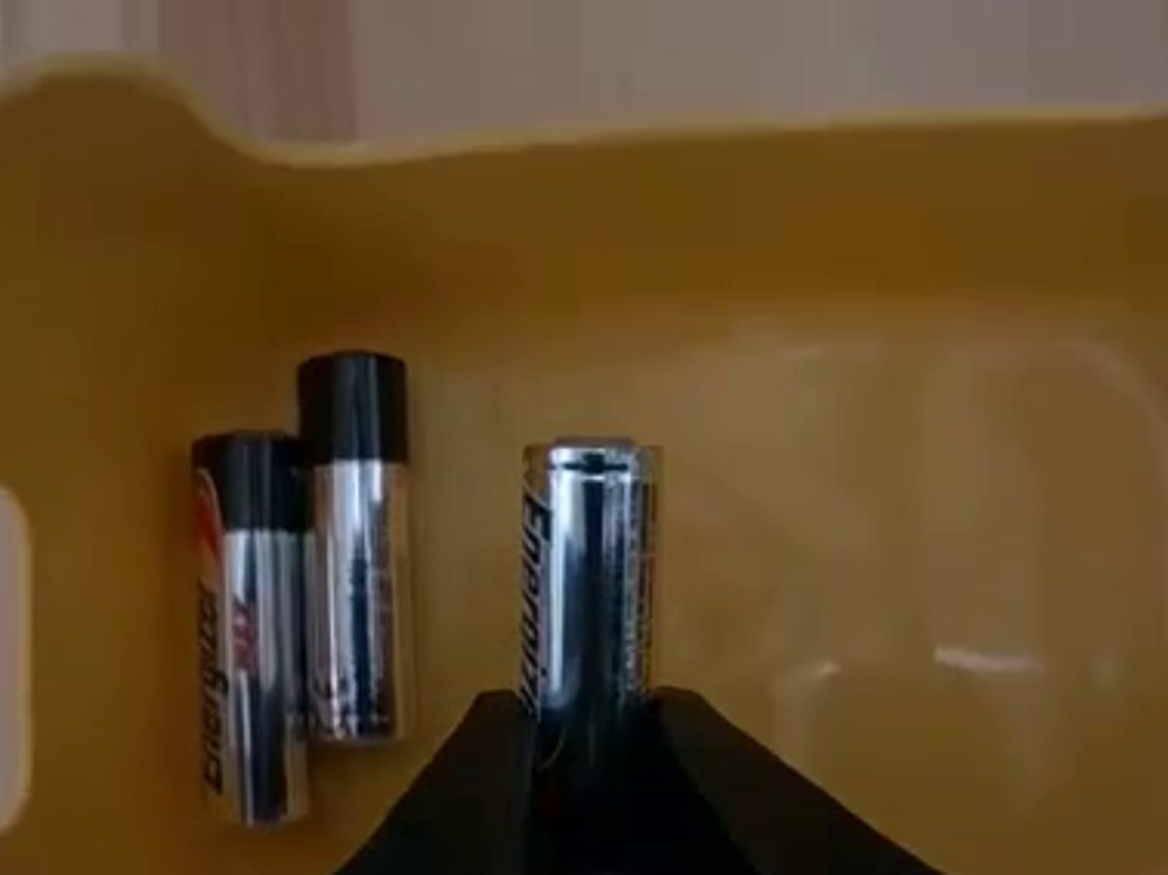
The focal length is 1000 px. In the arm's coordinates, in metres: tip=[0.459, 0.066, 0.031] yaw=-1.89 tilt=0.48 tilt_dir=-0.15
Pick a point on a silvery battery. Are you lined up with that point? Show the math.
Silvery battery: pixel (588, 477)
Spot straight below the gripper: (582, 731)
Offset right in the image ≈ 0.001 m
Offset up in the image ≈ 0.026 m
Image right, in the arm's axes = (cos(yaw), sin(yaw)) = (cos(-1.89), sin(-1.89)) = (-0.314, -0.949)
Image up, in the arm's axes = (-sin(yaw), cos(yaw)) = (0.949, -0.314)
Move = offset right × image right + offset up × image up = 0.001 × (-0.314, -0.949) + 0.026 × (0.949, -0.314) = (0.024, -0.009) m
New position = tip + move = (0.459, 0.066) + (0.024, -0.009) = (0.483, 0.057) m
Distance to move = √(0.024² + (-0.009)²) = 0.026 m
Lined up (within 0.02 m)? 0.026 ≥ 0.02, so no
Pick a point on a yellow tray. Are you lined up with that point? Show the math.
Yellow tray: pixel (1033, 366)
Spot straight below the gripper: (582, 731)
Offset right in the image ≈ 0.059 m
Offset up in the image ≈ 0.046 m
Image right, in the arm's axes = (cos(yaw), sin(yaw)) = (cos(-1.89), sin(-1.89)) = (-0.314, -0.949)
Image up, in the arm's axes = (-sin(yaw), cos(yaw)) = (0.949, -0.314)
Move = offset right × image right + offset up × image up = 0.059 × (-0.314, -0.949) + 0.046 × (0.949, -0.314) = (0.025, -0.070) m
New position = tip + move = (0.459, 0.066) + (0.025, -0.070) = (0.484, -0.004) m
Distance to move = √(0.025² + (-0.070)²) = 0.074 m
Lined up (within 0.02 m)? 0.074 ≥ 0.02, so no
